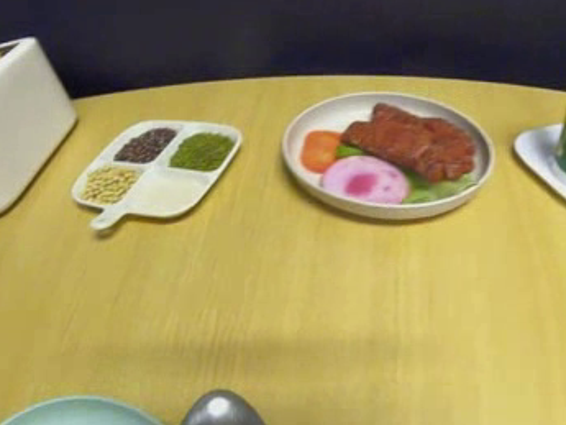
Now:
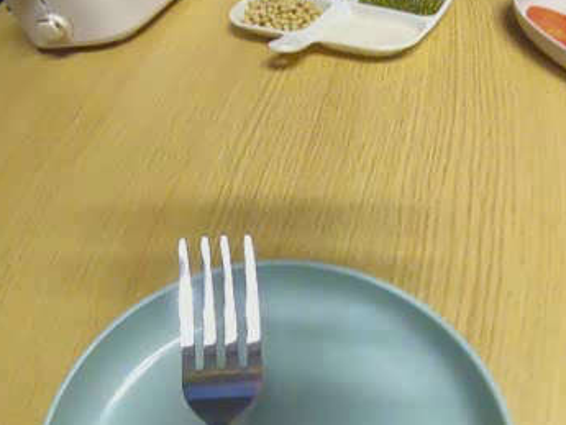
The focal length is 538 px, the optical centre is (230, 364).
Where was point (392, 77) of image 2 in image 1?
[180, 235]
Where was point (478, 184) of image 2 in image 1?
[224, 320]
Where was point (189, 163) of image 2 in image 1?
[39, 323]
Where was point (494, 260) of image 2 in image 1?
[227, 377]
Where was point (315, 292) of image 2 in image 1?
[99, 414]
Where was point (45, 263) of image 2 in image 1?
out of view
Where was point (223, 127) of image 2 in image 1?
[62, 293]
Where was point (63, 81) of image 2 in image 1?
out of view
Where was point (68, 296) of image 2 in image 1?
out of view
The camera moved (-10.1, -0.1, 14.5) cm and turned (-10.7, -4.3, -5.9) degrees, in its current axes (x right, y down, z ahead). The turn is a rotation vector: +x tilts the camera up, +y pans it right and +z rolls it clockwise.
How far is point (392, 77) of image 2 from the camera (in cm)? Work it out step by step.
Same point in image 1: (180, 235)
Lens distortion: too large to triangulate
Depth by eye ≈ 30.3 cm
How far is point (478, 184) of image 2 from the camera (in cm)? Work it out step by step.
Same point in image 1: (224, 320)
Lens distortion: too large to triangulate
Depth by eye ≈ 25.8 cm
